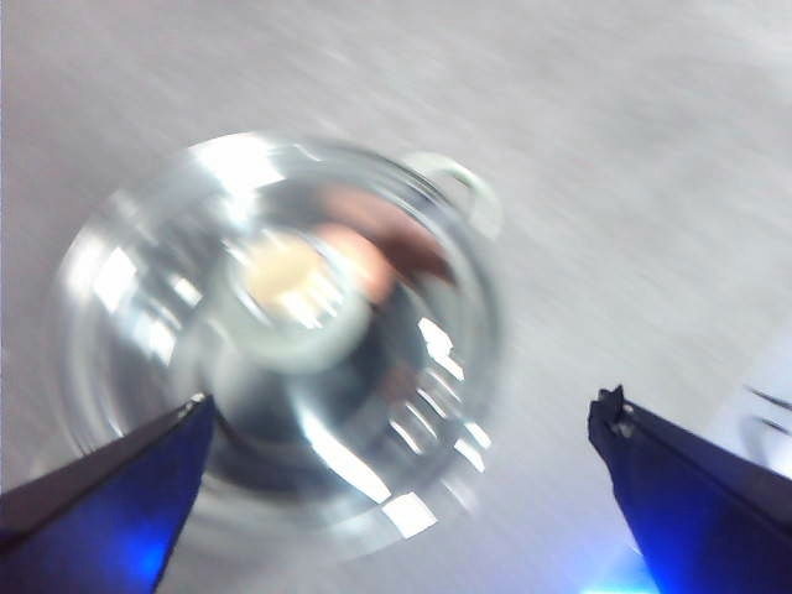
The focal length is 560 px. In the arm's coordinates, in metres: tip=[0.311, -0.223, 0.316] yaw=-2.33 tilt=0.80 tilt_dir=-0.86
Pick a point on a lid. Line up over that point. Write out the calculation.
Lid: at (295, 279)
Where the gripper would land: (364, 512)
Offset right in the picture ~ -0.042 m
Offset up in the picture ~ 0.089 m
Picture right, in the arm's axes = (cos(yaw), sin(yaw)) = (cos(-2.33), sin(-2.33)) = (-0.688, -0.725)
Picture up, in the arm's axes = (-sin(yaw), cos(yaw)) = (0.725, -0.688)
Move = offset right * picture right + offset up * picture up = -0.042 * (-0.688, -0.725) + 0.089 * (0.725, -0.688) = (0.093, -0.031) m
New position = tip + move = (0.311, -0.223) + (0.093, -0.031) = (0.404, -0.254) m
Length of the move = sqrt(0.093**2 + (-0.031)**2) = 0.098 m
Lined up before moving (within 0.02 m)? 0.098 >= 0.02, so no
